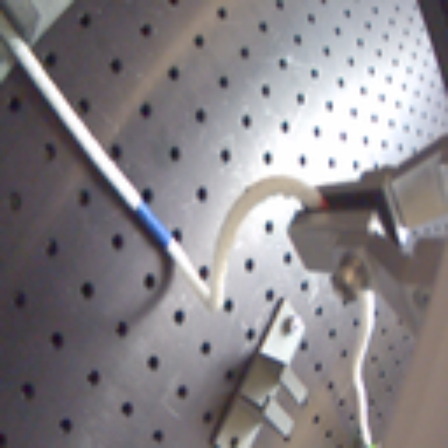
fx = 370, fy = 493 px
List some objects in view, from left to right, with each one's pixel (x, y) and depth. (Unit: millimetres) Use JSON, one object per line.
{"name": "white rod", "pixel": [12, 40], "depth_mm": 142}
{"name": "white rod", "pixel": [176, 253], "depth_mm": 198}
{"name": "silver metal bracket", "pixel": [257, 404], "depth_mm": 218}

